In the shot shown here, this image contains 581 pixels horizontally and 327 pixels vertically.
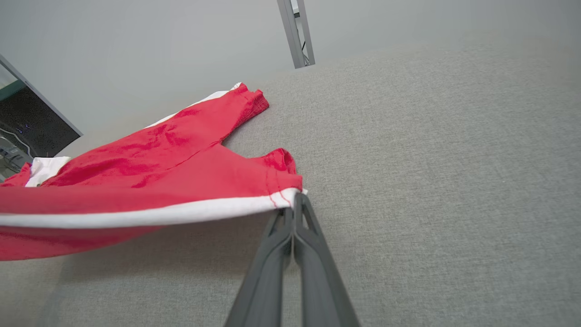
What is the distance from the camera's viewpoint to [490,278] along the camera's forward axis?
13.2cm

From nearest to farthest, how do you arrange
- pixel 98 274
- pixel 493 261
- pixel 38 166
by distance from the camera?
1. pixel 493 261
2. pixel 98 274
3. pixel 38 166

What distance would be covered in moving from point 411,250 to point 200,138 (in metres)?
0.264

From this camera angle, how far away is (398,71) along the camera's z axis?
12.21 inches

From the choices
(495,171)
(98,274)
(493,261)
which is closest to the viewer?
(493,261)

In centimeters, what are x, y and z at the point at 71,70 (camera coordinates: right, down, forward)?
(-76.1, -39.1, 75.0)

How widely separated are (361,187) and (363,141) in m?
0.059

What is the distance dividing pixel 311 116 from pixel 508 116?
0.197 metres

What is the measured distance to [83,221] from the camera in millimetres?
135

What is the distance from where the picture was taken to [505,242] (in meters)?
0.141

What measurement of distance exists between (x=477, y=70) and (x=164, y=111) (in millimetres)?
525

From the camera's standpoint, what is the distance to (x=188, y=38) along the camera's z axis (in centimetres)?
67.0

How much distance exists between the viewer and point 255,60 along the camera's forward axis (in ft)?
2.319

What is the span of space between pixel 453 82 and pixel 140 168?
39.7cm

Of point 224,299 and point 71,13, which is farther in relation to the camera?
point 71,13

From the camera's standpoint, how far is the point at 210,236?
0.210m

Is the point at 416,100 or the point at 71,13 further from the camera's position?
the point at 71,13

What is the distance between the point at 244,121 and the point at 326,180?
0.553 ft

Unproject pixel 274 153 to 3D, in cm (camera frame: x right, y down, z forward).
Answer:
(-1.5, -2.9, 22.8)

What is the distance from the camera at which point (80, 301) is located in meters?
0.210

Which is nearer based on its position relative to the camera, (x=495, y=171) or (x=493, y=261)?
(x=493, y=261)

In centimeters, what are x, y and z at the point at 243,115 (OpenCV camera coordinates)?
(-6.3, -9.1, 30.7)

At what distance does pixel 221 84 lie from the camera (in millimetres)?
768
